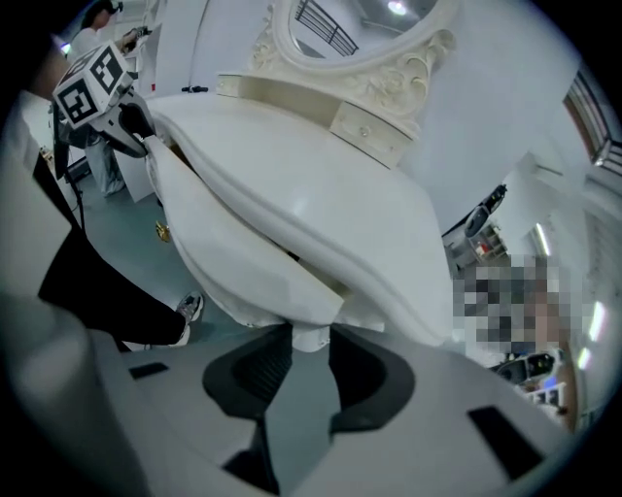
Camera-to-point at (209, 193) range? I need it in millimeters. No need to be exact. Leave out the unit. 99
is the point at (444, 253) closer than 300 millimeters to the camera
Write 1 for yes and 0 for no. 1
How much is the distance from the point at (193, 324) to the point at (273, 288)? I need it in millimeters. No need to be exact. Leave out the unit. 789
